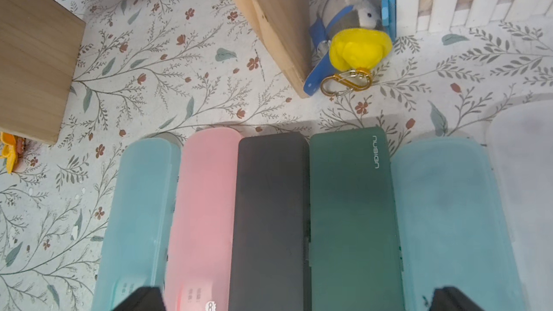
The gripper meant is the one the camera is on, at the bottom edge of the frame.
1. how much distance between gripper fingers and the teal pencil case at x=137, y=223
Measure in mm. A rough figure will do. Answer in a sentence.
The distance separating the teal pencil case at x=137, y=223 from the fingertips is 287 mm.
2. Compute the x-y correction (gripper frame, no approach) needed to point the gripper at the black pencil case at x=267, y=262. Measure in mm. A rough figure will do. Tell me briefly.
Move the gripper 27 mm left and 111 mm down.
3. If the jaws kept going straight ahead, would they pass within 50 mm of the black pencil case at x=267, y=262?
no
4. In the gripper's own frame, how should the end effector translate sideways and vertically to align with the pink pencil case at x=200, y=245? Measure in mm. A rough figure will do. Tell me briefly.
You'd move 99 mm left and 132 mm down.
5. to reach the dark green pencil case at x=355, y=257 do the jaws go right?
yes
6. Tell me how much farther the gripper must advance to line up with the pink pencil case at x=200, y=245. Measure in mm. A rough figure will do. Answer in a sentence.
To be level with the pink pencil case at x=200, y=245, the gripper must still advance 154 mm.
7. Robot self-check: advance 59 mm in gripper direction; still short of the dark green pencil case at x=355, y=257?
yes
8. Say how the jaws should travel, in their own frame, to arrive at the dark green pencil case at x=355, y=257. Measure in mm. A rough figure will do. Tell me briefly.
It's 46 mm right, 95 mm down and 107 mm forward.
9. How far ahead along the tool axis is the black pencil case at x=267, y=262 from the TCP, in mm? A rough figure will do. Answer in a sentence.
Moving straight along its axis, the tool tip reaches the level of the black pencil case at x=267, y=262 after 116 mm.
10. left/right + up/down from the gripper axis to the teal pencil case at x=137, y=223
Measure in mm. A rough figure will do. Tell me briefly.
The gripper should go 177 mm left and 131 mm down.
